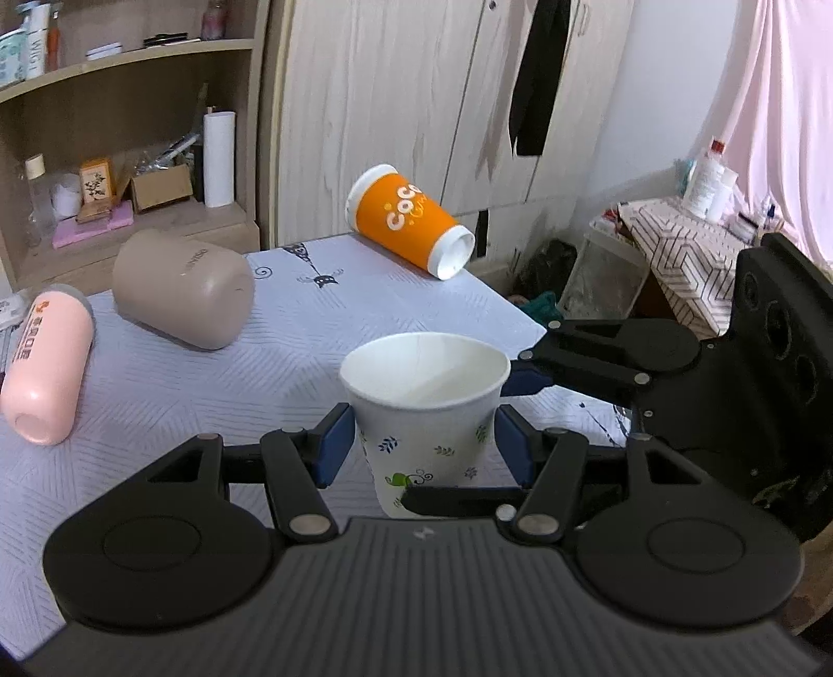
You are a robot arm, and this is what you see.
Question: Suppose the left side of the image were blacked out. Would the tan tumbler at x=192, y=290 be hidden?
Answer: Yes.

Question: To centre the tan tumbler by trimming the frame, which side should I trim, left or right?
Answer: Right.

